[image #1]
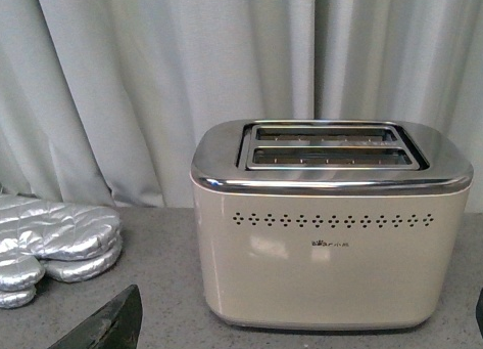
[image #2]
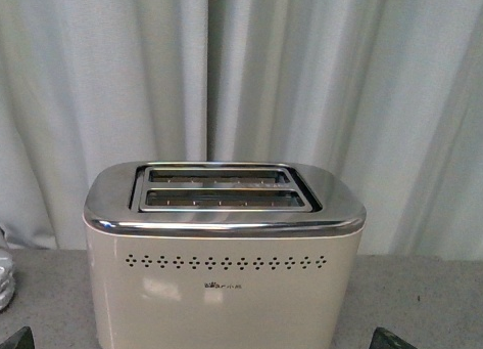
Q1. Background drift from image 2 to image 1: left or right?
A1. right

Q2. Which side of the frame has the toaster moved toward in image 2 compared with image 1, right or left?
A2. left

